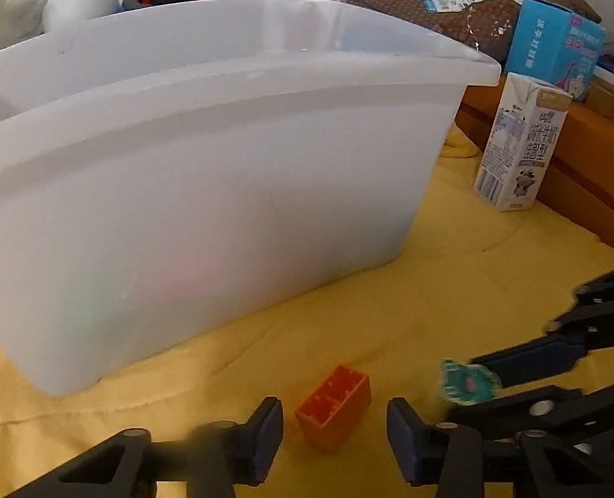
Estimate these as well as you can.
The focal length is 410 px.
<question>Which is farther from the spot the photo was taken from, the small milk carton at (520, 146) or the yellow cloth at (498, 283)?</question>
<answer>small milk carton</answer>
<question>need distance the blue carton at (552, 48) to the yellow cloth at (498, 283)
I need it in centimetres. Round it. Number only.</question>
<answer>27</answer>
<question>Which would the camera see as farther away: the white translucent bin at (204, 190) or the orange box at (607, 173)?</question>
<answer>orange box</answer>
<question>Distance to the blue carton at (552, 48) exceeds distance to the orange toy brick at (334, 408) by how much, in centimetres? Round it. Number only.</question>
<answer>16</answer>
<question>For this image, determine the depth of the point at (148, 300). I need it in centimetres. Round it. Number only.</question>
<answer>16</answer>
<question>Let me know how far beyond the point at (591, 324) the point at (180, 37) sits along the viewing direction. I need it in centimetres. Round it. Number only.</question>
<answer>11</answer>
